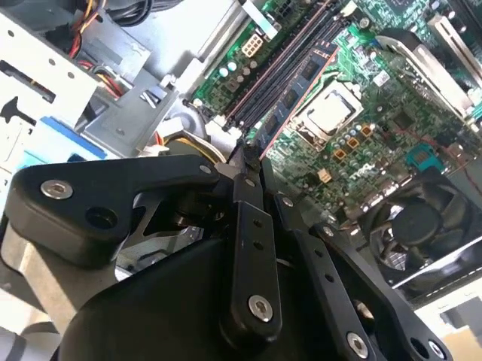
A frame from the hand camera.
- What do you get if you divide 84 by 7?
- 12
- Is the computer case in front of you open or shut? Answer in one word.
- Open
- Tell me how wide the object at (422, 226) is. Roughly is fine.
- 4 inches
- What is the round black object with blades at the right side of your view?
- A cooling fan
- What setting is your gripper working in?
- It is working inside a desktop computer case with its electronics exposed.
